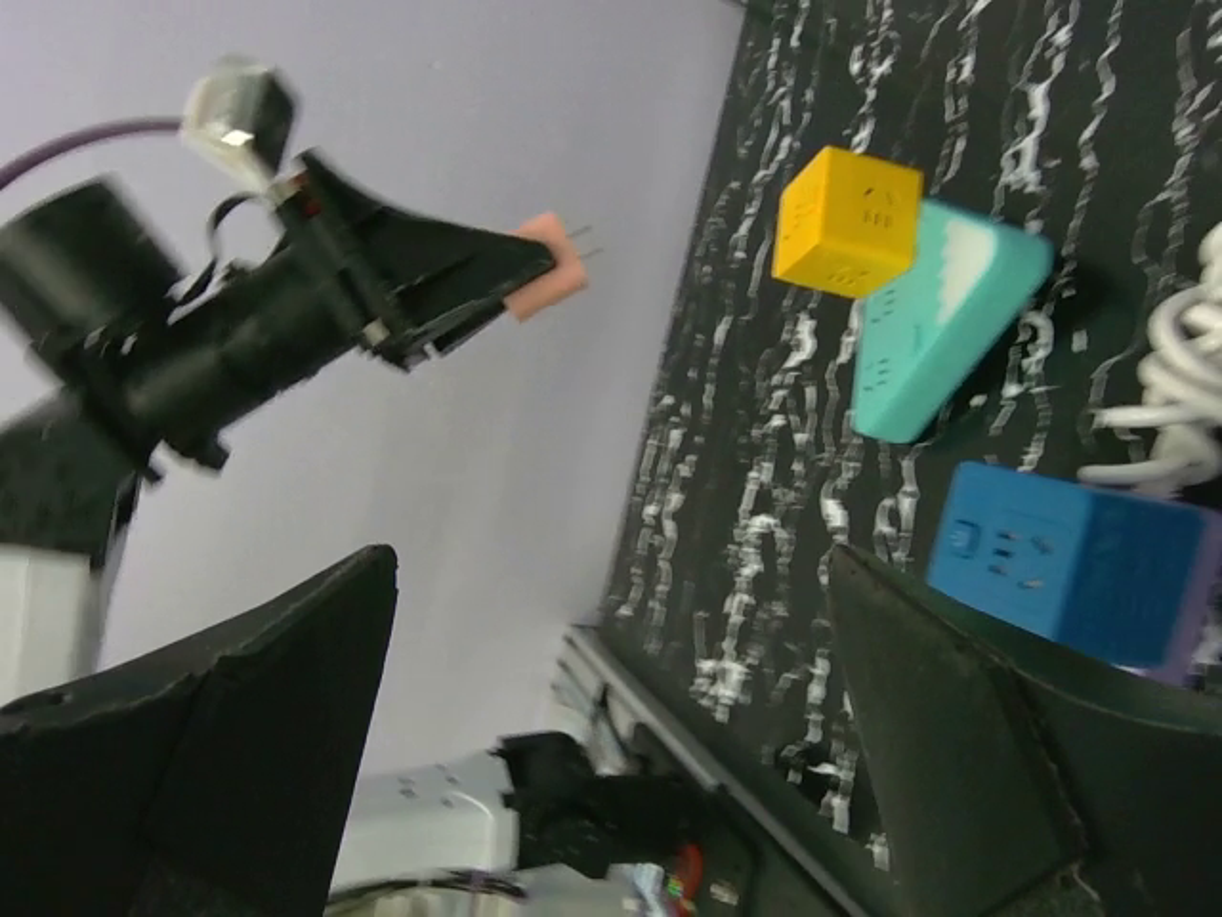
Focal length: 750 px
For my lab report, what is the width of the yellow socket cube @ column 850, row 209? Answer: 8.3 cm
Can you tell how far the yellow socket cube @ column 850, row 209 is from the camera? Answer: 40.4 cm
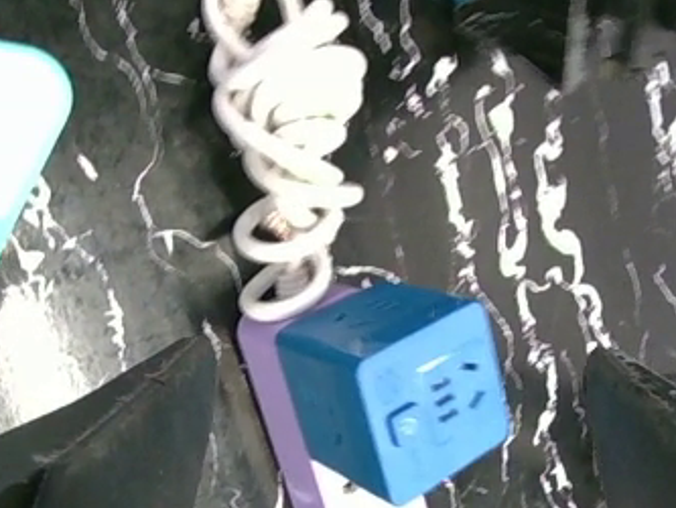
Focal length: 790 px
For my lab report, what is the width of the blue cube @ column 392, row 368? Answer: 7.9 cm
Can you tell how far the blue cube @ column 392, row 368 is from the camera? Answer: 26.9 cm
